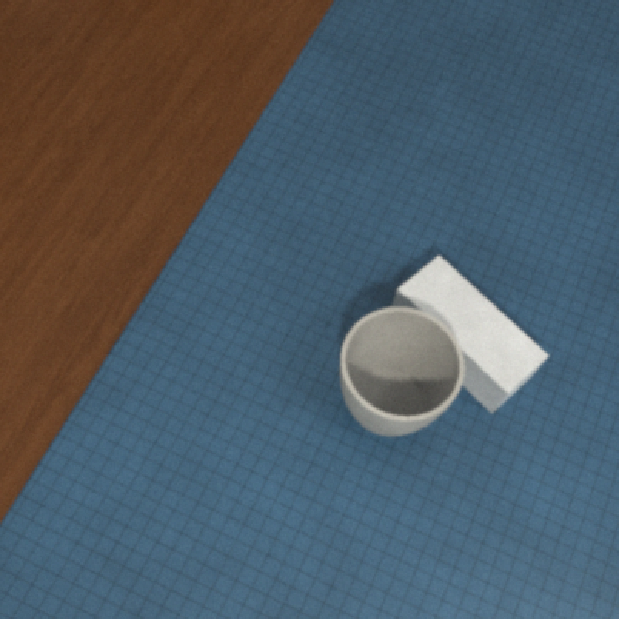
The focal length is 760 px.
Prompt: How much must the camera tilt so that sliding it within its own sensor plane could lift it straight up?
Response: about 62°

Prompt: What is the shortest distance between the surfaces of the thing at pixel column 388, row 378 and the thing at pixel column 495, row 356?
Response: about 1 centimeter

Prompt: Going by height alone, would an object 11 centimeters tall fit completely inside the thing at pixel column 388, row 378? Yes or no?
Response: no

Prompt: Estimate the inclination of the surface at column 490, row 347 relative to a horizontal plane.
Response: about 0°

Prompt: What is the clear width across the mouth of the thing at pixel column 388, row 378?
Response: about 6 centimeters

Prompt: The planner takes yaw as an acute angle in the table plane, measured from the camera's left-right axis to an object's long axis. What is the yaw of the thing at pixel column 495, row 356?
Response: about 48°

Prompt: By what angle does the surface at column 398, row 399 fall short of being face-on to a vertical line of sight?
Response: about 0°

